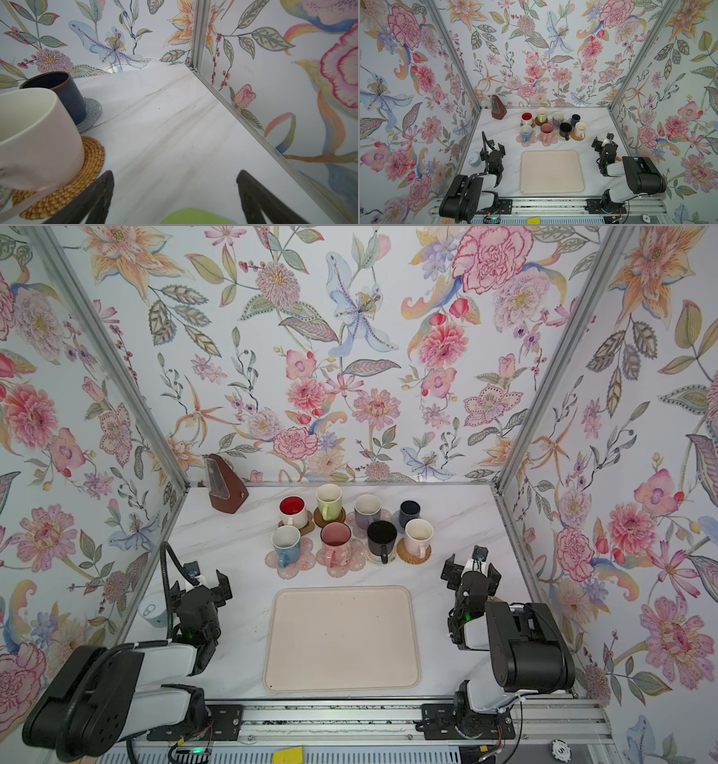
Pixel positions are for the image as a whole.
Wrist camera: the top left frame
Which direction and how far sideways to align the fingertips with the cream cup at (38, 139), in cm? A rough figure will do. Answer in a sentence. The left/right gap between the gripper fingers and the cream cup at (38, 139) measures 12 cm left.
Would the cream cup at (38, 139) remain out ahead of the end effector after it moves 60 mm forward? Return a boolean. False
